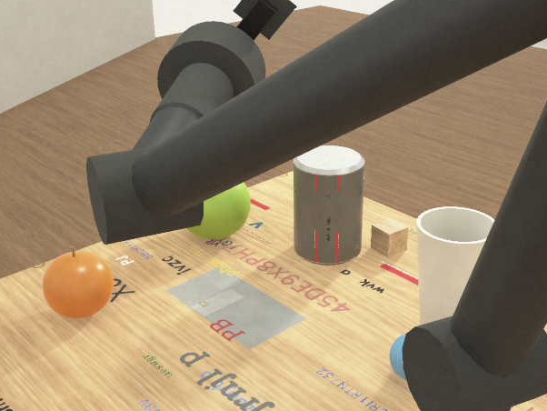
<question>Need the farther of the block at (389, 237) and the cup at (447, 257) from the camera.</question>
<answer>the block</answer>
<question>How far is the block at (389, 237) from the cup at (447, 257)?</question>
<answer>roughly 18.1 centimeters</answer>
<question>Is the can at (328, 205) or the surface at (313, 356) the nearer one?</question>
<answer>the surface at (313, 356)</answer>
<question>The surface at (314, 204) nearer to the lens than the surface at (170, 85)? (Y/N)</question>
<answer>N</answer>
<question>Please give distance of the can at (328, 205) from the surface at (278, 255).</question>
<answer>roughly 9.3 centimeters</answer>
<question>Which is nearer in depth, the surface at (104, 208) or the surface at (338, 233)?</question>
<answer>the surface at (104, 208)</answer>
